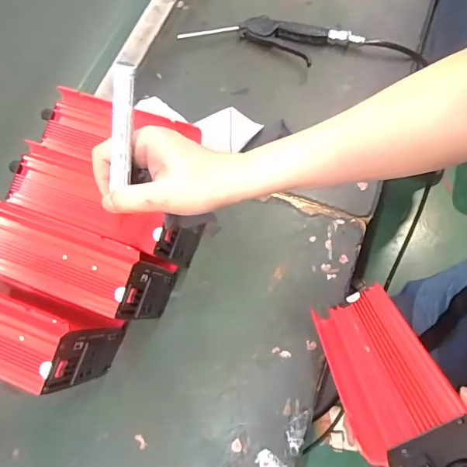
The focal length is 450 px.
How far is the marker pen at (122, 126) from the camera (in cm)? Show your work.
Edges: (125, 62), (120, 187)
Actual span parallel to the image plane ~ 8.9 cm
Apparent span = sqrt((125 - 120)**2 + (187 - 62)**2) = 125 px
Depth = focal length * actual span / apparent span = 450 * 8.9 / 125 = 32.0 cm
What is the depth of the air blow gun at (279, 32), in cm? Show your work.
Edges: (176, 37), (365, 41)
Actual span parallel to the image plane ~ 28.9 cm
Apparent span = sqrt((365 - 176)**2 + (41 - 37)**2) = 189 px
Depth = focal length * actual span / apparent span = 450 * 28.9 / 189 = 68.8 cm
